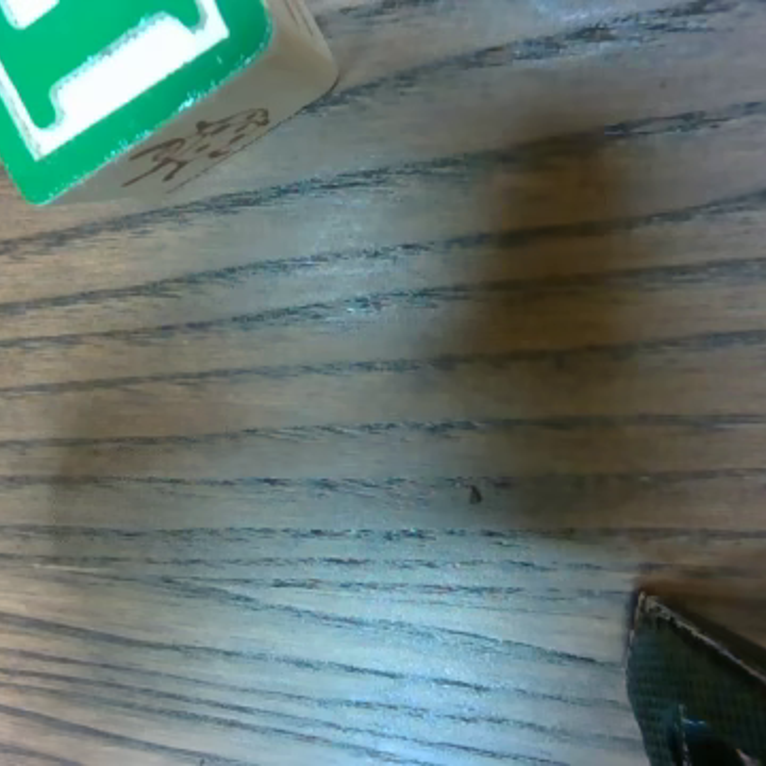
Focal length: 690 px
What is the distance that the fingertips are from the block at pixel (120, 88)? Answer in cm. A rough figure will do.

7 cm

